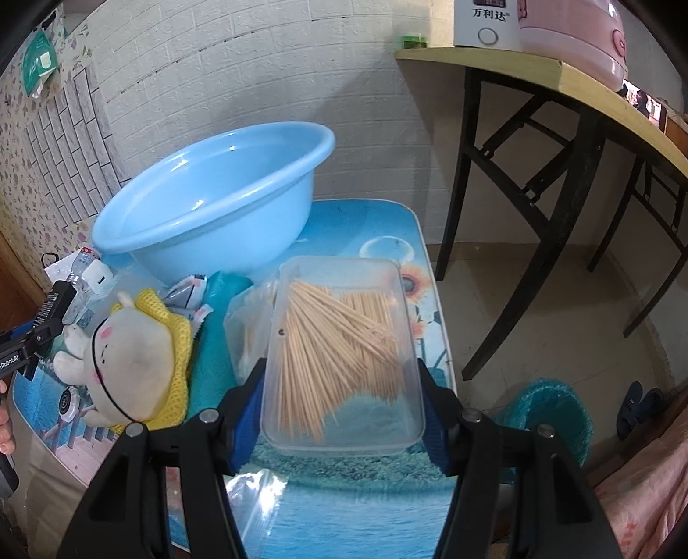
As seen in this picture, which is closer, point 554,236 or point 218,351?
point 218,351

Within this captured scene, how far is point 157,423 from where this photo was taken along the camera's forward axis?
11.3 centimetres

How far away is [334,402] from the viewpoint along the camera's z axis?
0.098 metres

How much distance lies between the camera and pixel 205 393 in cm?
13.0

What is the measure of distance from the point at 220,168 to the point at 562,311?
1162 mm

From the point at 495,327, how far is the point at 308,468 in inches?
20.21

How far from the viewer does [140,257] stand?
169mm

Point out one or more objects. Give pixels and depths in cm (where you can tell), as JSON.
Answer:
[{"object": "plush toy", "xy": [133, 369], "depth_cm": 11.3}, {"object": "table", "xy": [387, 225], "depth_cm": 27.5}, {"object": "clear toothpick box", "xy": [344, 352]}]

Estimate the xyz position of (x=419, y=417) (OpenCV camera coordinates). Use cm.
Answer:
(2.9, 5.2, 9.0)

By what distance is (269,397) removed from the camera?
0.096 meters

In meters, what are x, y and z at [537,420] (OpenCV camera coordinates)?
(0.443, 0.312, 0.431)

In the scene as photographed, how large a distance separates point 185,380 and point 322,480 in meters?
0.099

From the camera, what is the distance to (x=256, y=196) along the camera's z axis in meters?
0.149

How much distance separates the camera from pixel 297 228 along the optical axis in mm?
235

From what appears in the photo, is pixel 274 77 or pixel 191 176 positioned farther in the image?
pixel 274 77

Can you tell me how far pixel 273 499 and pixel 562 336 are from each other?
1.044 m

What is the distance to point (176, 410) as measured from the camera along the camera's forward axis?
116 mm
